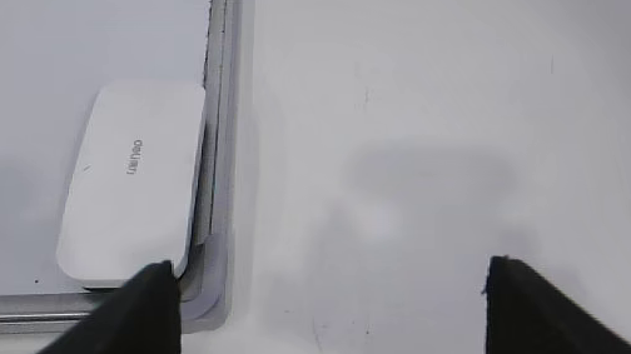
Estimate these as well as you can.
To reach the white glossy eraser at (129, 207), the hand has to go left.
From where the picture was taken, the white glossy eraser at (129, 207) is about 0.310 metres away.
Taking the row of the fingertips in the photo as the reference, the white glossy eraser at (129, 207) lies above it.
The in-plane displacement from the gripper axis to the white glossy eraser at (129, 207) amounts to 0.098 metres to the left and 0.072 metres down.
